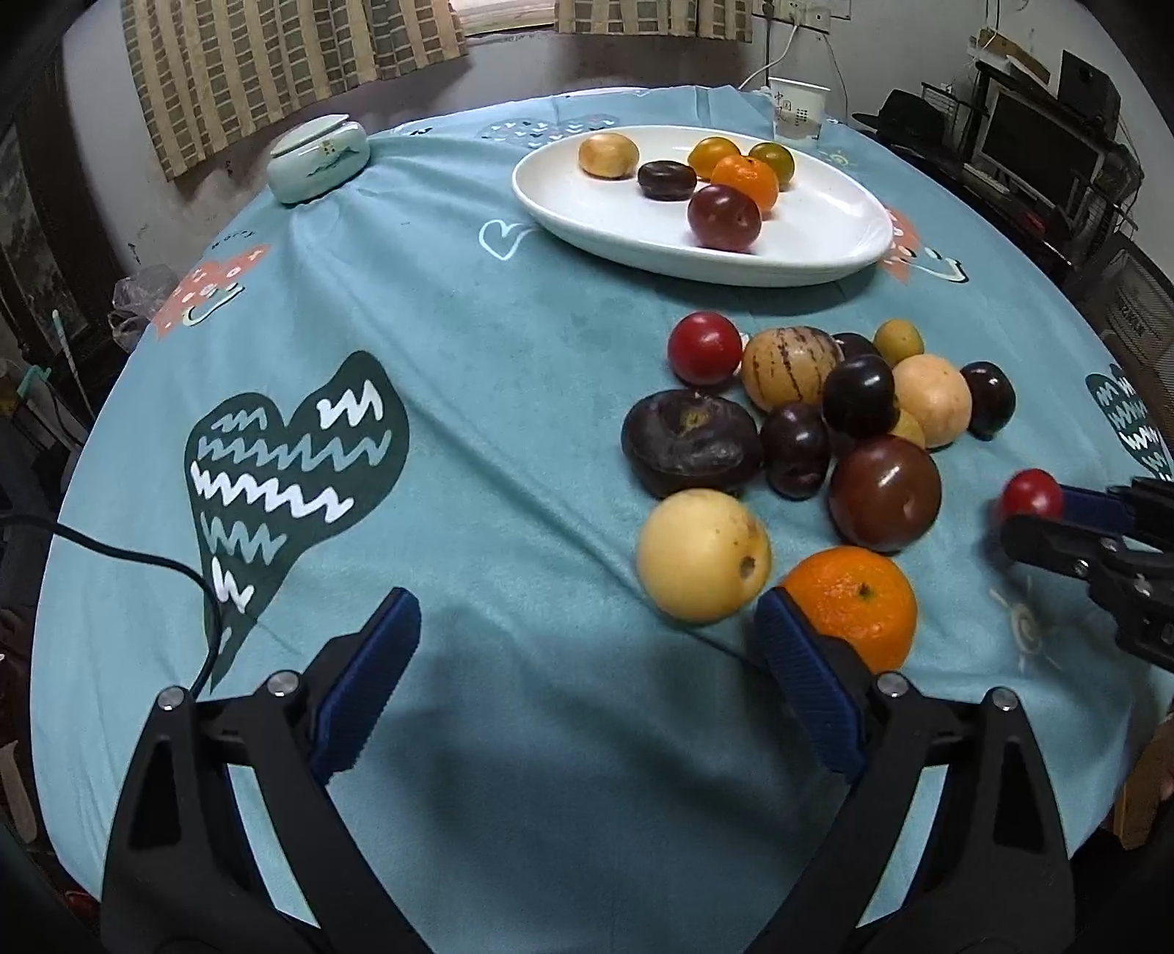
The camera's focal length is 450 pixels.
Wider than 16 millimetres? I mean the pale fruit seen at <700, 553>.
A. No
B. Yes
B. Yes
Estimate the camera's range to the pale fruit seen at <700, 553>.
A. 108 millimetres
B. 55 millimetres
A. 108 millimetres
